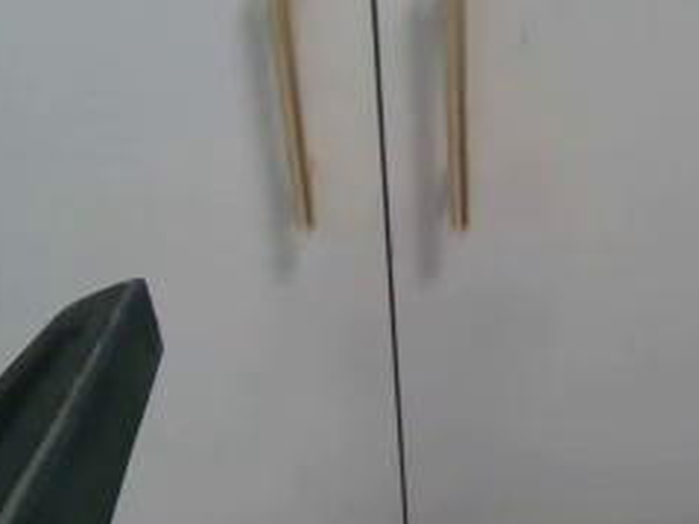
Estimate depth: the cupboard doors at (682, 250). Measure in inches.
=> 20.3
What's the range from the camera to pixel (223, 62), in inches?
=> 19.3
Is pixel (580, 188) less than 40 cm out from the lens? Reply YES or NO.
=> NO
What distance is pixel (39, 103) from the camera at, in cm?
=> 51.0
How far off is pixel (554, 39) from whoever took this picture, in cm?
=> 46.8
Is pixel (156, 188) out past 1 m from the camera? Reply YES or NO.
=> NO
